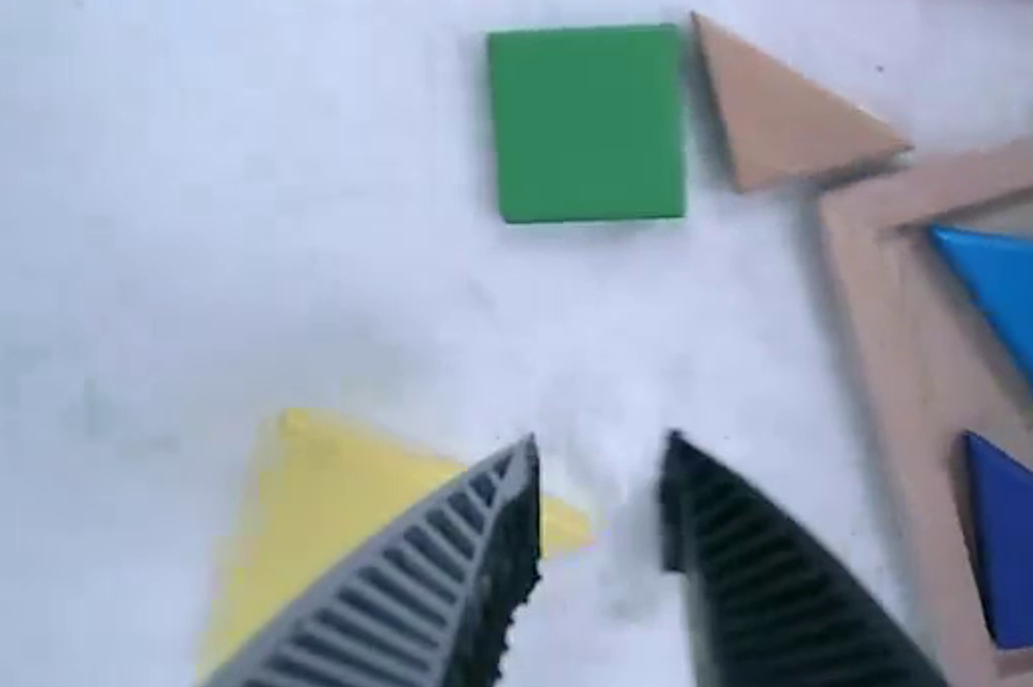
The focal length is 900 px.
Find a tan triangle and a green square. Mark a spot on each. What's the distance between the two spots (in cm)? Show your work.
Tan triangle: at (792, 130), depth ≈ 16.7 cm
Green square: at (584, 96), depth ≈ 16.9 cm
Gap in the image plane ≈ 3.9 cm
Depth gap = 16.9 − 16.7 = 0.2 cm
Distance = √(gap in the image plane² + depth gap²) = √(3.9² + 0.2²) = 3.9 cm
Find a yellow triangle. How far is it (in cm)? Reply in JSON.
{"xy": [330, 480], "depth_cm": 19.1}
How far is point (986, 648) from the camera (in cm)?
19.5
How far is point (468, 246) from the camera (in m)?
0.184
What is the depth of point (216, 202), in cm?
18.5
